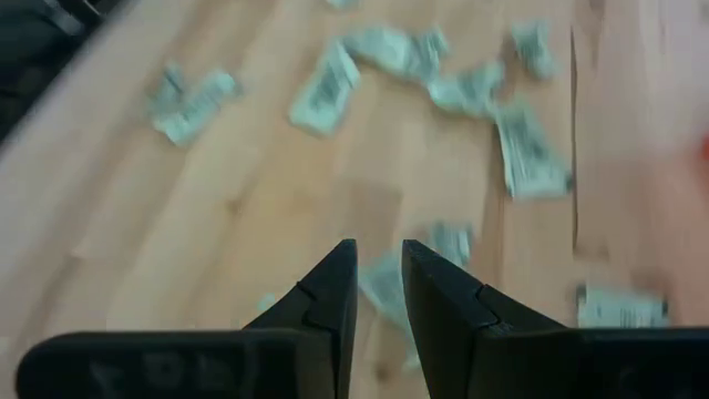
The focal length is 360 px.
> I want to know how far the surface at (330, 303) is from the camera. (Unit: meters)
0.068
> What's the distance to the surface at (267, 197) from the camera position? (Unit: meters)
0.207
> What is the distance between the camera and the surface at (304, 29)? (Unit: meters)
0.274
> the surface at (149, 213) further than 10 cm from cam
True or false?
true
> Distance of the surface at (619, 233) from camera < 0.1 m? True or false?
false
